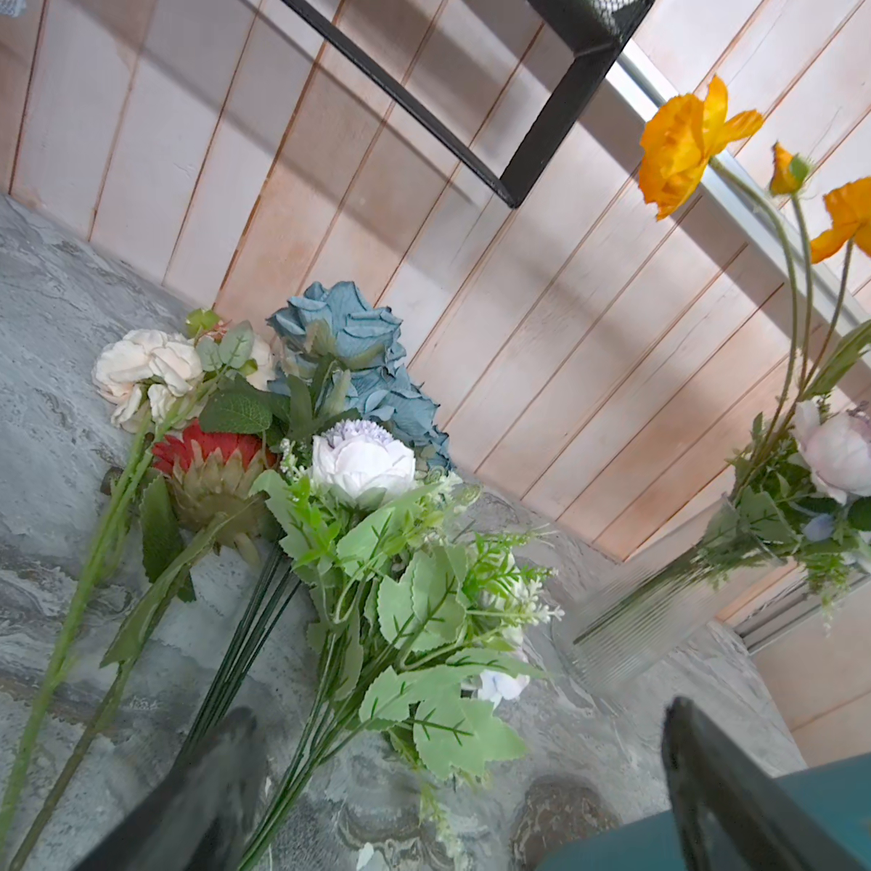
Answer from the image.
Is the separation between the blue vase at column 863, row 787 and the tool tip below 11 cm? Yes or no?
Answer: no
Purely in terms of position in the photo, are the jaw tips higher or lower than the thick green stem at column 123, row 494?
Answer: lower
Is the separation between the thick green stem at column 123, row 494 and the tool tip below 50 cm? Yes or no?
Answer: yes
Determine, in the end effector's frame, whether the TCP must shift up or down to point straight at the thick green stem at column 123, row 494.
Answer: down
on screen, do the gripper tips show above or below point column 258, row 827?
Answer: above
